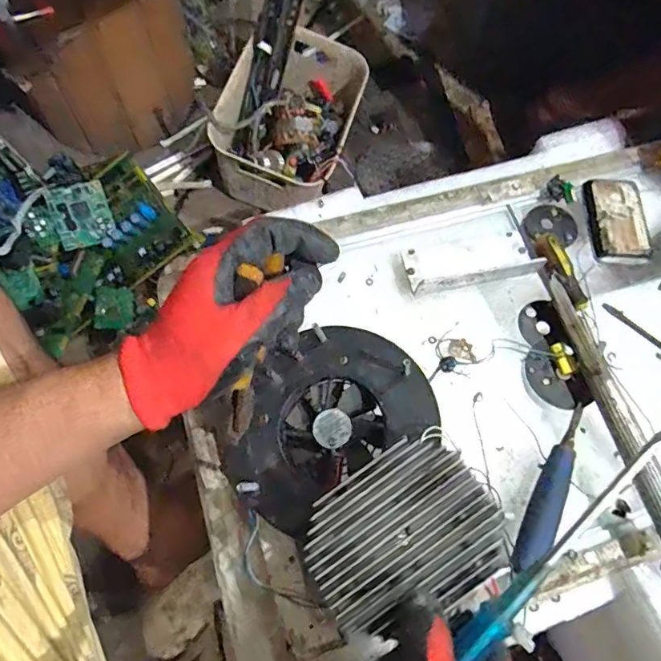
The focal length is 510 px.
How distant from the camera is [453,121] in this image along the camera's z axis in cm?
104.8

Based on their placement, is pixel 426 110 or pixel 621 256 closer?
pixel 621 256

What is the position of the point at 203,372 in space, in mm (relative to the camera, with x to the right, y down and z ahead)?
(-73, 25, 294)

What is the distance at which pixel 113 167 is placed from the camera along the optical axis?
32.73 inches

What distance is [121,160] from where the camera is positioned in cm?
83.7

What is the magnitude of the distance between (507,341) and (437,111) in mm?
735

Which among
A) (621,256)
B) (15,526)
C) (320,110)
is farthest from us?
(320,110)

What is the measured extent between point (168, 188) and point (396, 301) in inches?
22.26

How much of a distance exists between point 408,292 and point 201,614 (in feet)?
1.693

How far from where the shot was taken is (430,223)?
21.71 inches

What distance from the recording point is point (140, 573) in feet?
1.970

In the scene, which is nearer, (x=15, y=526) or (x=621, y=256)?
(x=15, y=526)

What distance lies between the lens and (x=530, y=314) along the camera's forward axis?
0.507 metres

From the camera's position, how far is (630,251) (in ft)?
1.696

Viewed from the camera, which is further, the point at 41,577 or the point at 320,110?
the point at 320,110

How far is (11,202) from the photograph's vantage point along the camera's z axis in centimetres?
80.4

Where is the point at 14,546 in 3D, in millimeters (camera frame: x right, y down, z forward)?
(-210, 143, 339)

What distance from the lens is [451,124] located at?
1049mm

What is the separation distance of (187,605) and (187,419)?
366 mm

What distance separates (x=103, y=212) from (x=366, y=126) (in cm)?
49.9

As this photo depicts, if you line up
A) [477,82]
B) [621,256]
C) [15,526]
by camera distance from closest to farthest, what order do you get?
1. [15,526]
2. [621,256]
3. [477,82]

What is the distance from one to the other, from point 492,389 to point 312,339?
0.176 meters

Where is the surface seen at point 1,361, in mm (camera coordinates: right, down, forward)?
(-234, 22, 364)
